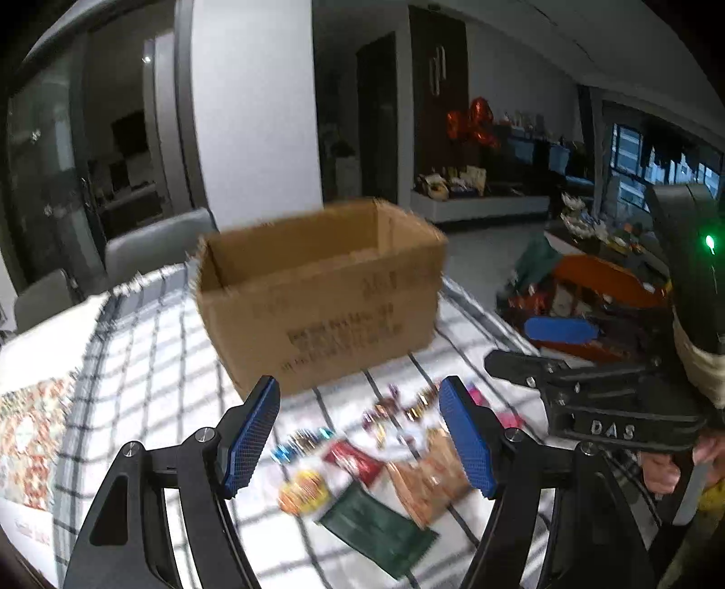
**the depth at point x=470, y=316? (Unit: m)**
0.396 meters

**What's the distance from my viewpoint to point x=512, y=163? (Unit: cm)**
253.3 centimeters

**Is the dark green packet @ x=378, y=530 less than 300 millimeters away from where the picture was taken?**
yes

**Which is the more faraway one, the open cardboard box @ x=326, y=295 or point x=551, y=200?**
point x=551, y=200

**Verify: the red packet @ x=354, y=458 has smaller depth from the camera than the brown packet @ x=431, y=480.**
no

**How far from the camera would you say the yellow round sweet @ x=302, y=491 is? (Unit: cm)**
19.4 centimeters

